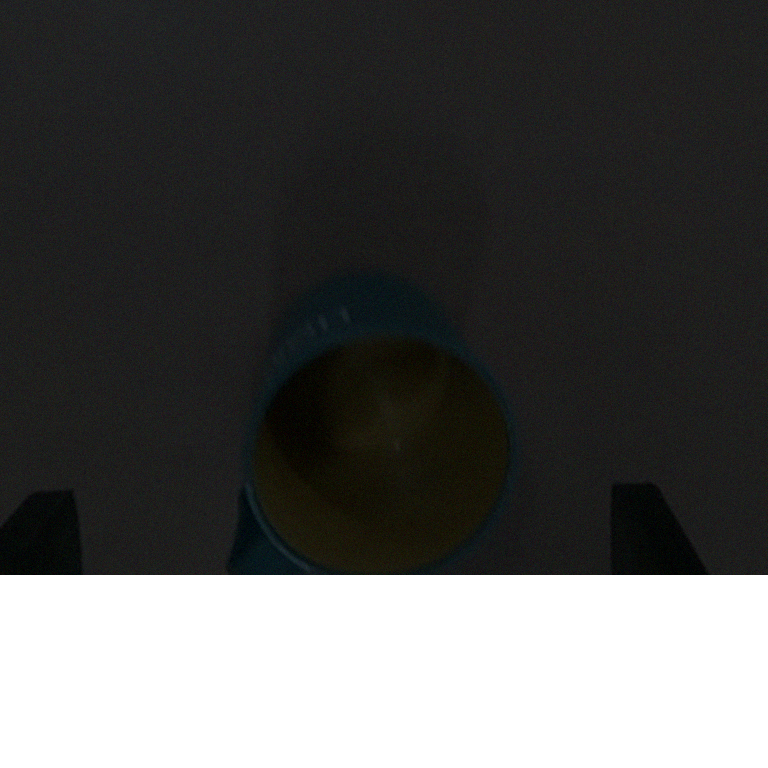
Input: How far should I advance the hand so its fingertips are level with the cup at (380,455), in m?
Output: 0.181 m
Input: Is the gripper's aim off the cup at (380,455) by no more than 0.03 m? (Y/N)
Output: N
